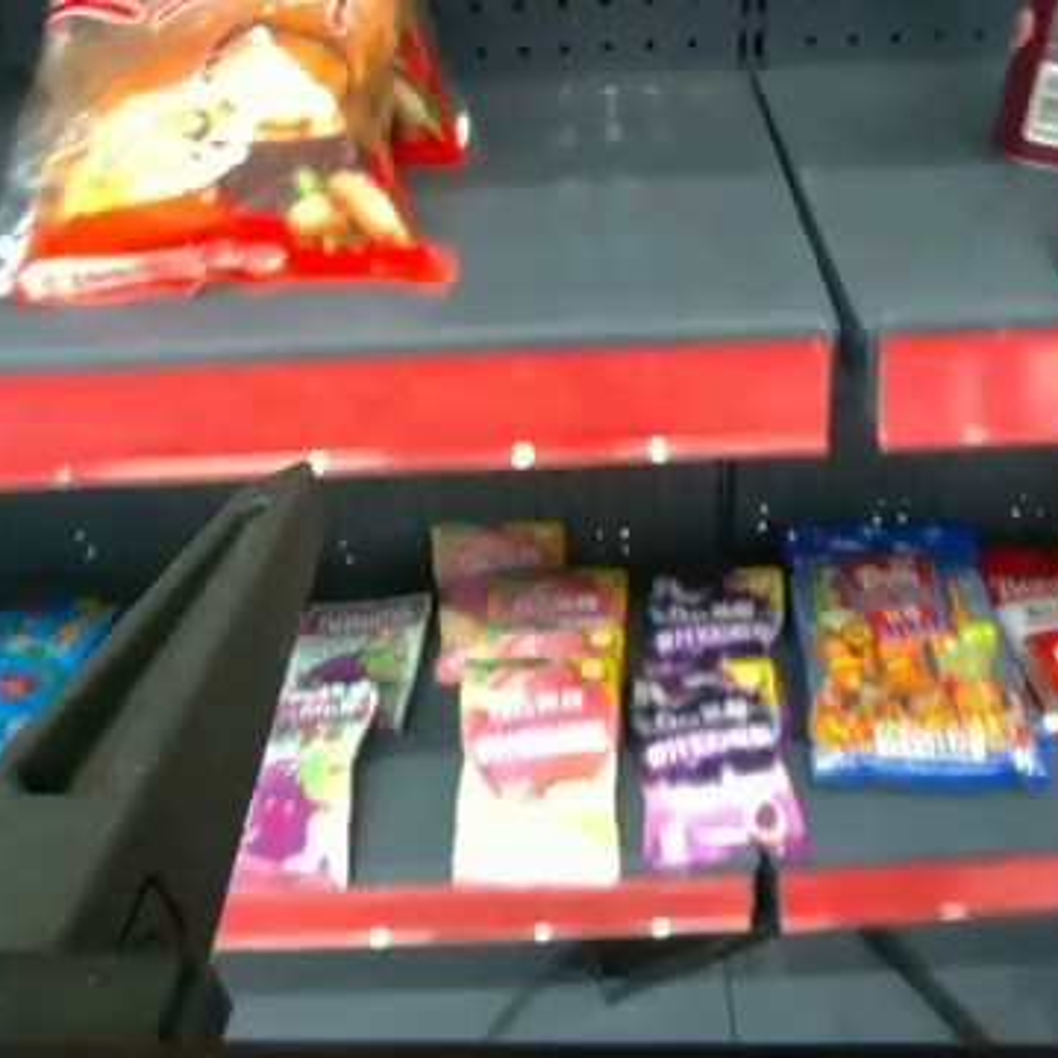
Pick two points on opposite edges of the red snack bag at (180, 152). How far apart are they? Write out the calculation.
True size ≈ 15.6 cm
Endpoints: (19, 152), (389, 152)
Apparent size = 389 - 19 = 370 px
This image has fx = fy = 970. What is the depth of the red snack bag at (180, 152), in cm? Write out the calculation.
Depth = focal length · true size / apparent size = 970 · 15.6 / 370 = 40.9 cm
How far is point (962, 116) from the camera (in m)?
0.50
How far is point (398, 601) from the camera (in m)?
0.79
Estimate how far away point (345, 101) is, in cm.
37.4
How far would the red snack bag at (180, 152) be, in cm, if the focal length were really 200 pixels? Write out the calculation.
Depth = focal length · true size / apparent size = 200 · 15.6 / 370 = 8.4 cm
